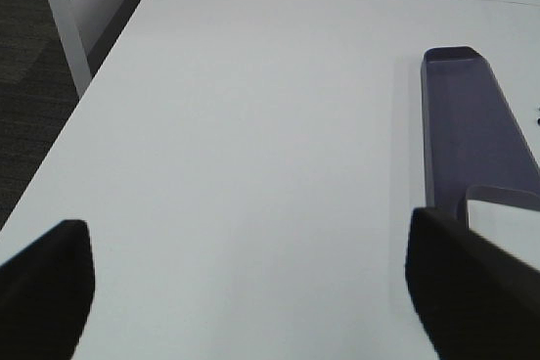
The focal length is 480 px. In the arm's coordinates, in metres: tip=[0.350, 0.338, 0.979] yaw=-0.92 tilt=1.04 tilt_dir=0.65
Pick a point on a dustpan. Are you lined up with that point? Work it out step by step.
Dustpan: pixel (475, 132)
Spot straight below the gripper: below the picture
Offset right in the picture ≈ 0.236 m
Offset up in the picture ≈ 0.239 m
Picture right, in the arm's axes = (cos(yaw), sin(yaw)) = (cos(-0.92), sin(-0.92)) = (0.606, -0.796)
Picture up, in the arm's axes = (-sin(yaw), cos(yaw)) = (0.796, 0.606)
Move = offset right × picture right + offset up × picture up = 0.236 × (0.606, -0.796) + 0.239 × (0.796, 0.606) = (0.333, -0.043) m
Target = tip + move = (0.350, 0.338) + (0.333, -0.043) = (0.683, 0.295) m
Distance to move = √(0.333² + (-0.043)²) = 0.336 m
Lined up (within 0.02 m)? 0.336 ≥ 0.02, so no
